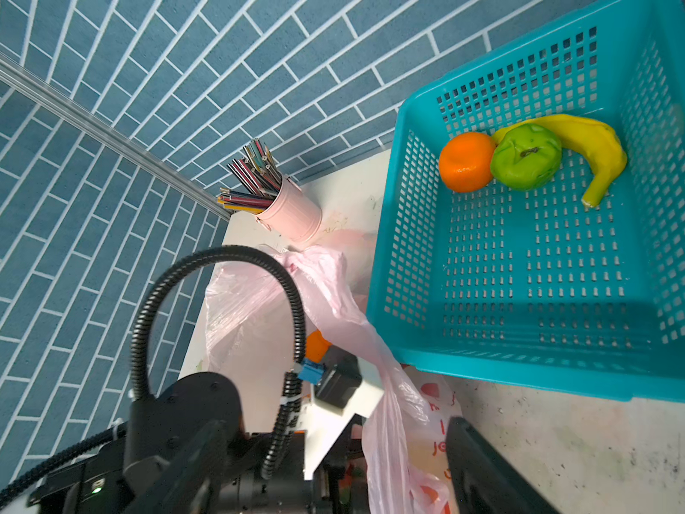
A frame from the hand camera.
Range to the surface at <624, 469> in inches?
9.4
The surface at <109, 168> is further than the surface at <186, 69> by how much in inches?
6.6
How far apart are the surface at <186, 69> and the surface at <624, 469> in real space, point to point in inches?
30.2
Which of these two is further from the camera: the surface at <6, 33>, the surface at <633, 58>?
surface at <6, 33>
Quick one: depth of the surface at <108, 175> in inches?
27.5
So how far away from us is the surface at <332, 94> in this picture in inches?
21.1
